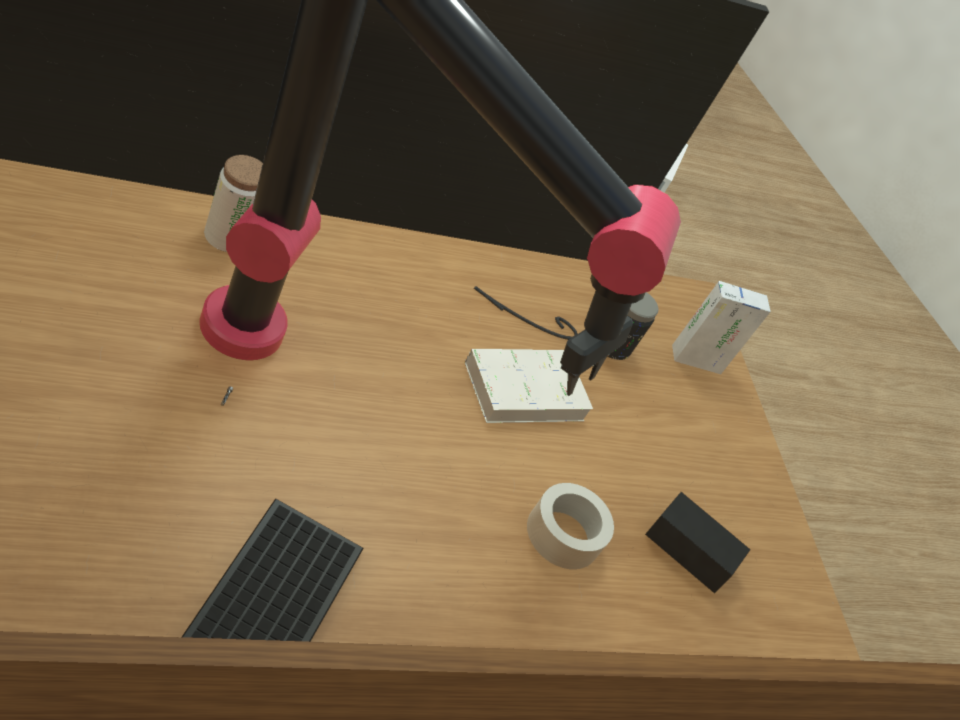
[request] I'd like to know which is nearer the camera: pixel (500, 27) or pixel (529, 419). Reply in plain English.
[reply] Should be pixel (529, 419).
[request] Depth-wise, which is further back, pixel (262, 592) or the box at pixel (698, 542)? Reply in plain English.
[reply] It would be the box at pixel (698, 542).
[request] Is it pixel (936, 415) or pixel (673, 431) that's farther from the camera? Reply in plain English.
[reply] It would be pixel (936, 415).
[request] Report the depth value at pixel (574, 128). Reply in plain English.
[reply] I'd estimate 1.33 m.
